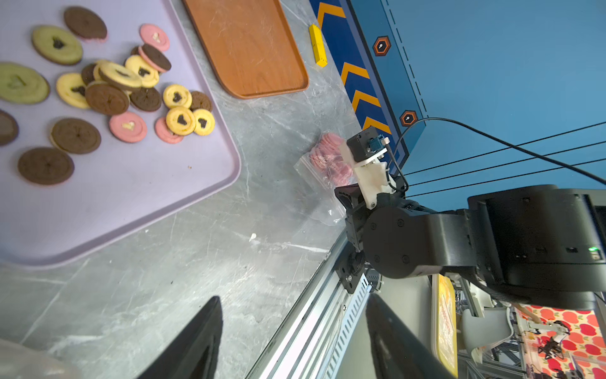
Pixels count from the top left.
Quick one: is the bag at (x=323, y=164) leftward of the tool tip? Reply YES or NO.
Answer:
NO
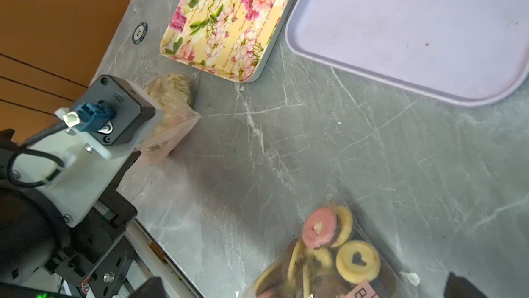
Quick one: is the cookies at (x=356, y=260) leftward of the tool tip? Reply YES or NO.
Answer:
NO
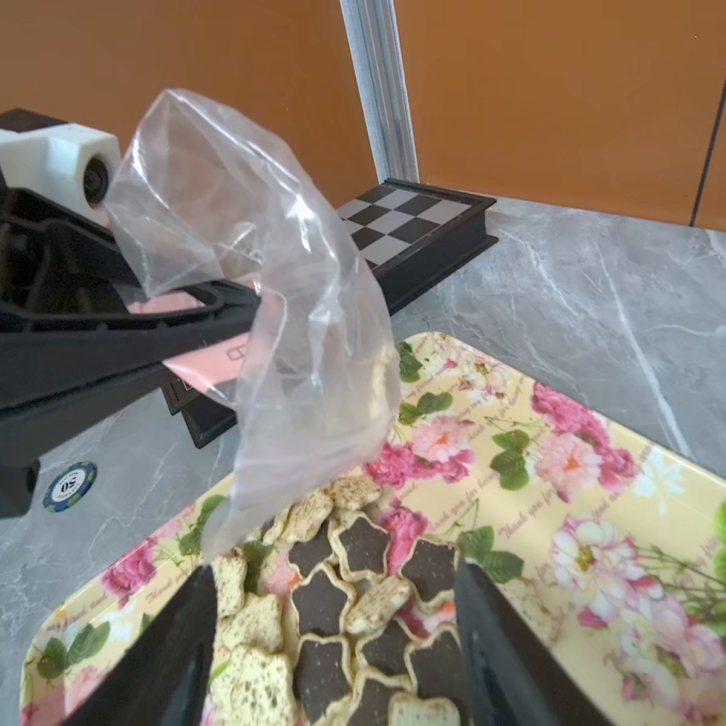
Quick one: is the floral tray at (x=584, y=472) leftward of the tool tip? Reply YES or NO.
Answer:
NO
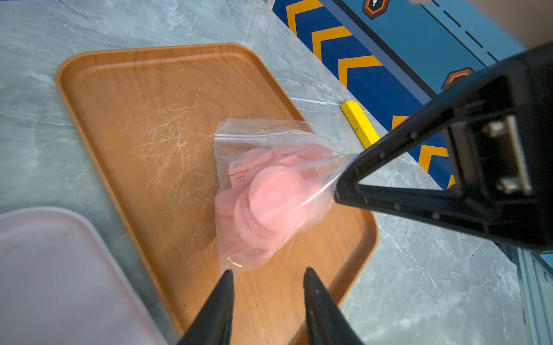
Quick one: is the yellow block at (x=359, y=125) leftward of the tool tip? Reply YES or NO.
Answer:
NO
